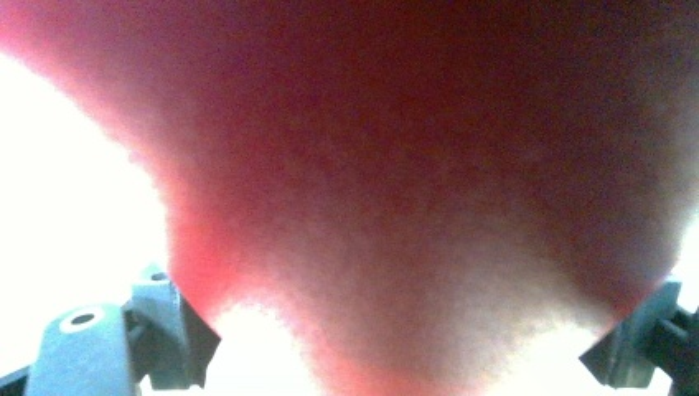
<question>Can you estimate how far the surface at (159, 329) is from the surface at (56, 368) in millimetres? A rough figure will do. Number only.</question>
<answer>19</answer>
<question>Now find how far the surface at (89, 370) is from the surface at (116, 358). I need it in millimetres. A rough figure will do. Number only.</question>
<answer>4</answer>
<question>distance camera the surface at (116, 358)
I need it in millimetres. A rough figure will do. Number only.</question>
<answer>58</answer>
<question>Range to the surface at (98, 337) in millimetres? A rough figure will do. Number only.</question>
<answer>62</answer>
<question>quick q: the surface at (159, 329) under 200 mm from the cam? (Y/N)</question>
<answer>Y.</answer>
<question>Let me know the depth of the surface at (89, 370). I need it in millimetres. A rough figure will do. Number only.</question>
<answer>55</answer>
